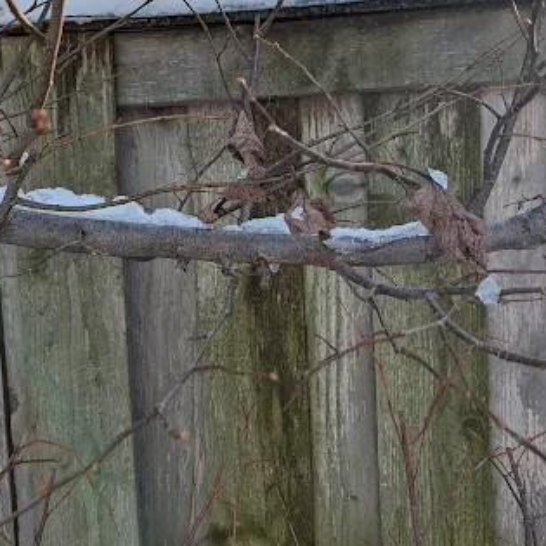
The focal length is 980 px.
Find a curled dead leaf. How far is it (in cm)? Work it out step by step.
Pixel: (451, 226)
Endpoints: (418, 189), (486, 269)
Size in the image = √((486 − 418)² + (269 − 189)²) = 105 px
Actual size ≈ 8.0 cm
Distance = focal length × actual size ÷ size in the image = 980 × 8.0 ÷ 105 = 74.7 cm
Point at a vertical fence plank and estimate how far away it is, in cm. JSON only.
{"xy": [77, 373], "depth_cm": 112.0}
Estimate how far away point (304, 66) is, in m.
1.047
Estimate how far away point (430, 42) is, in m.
1.061
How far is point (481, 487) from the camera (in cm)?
112.4
